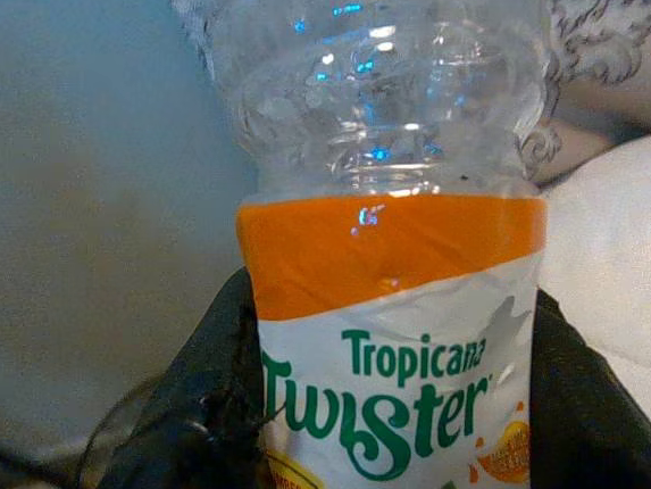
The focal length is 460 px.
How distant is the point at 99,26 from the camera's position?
39.6 centimetres

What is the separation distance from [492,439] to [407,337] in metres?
0.020

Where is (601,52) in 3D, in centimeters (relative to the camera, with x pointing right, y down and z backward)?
(15.7, -10.9, -25.4)

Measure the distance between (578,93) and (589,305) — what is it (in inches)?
5.55

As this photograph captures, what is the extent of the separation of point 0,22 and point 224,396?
47.0 centimetres

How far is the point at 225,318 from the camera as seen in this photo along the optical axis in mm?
67

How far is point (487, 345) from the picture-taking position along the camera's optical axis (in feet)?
0.198

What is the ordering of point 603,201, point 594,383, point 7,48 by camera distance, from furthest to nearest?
point 7,48
point 603,201
point 594,383

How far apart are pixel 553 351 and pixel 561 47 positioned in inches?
9.88

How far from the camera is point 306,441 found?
6.2 cm

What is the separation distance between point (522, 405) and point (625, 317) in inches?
6.27

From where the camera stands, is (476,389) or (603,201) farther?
(603,201)

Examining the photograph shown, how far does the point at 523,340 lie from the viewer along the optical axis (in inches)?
2.50

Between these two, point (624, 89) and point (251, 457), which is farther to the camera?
point (624, 89)

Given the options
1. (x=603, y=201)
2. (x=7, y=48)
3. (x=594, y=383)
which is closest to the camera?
(x=594, y=383)

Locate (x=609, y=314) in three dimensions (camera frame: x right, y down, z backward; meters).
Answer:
(0.122, 0.030, -0.192)

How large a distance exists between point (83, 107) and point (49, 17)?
8.1 cm

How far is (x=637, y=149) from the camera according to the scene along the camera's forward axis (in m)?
0.235

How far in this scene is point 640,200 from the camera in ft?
0.703

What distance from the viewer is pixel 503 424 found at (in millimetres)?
61

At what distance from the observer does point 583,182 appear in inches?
9.27

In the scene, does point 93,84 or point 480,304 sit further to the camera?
point 93,84

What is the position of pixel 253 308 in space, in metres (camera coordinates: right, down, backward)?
(-0.011, 0.009, -0.068)
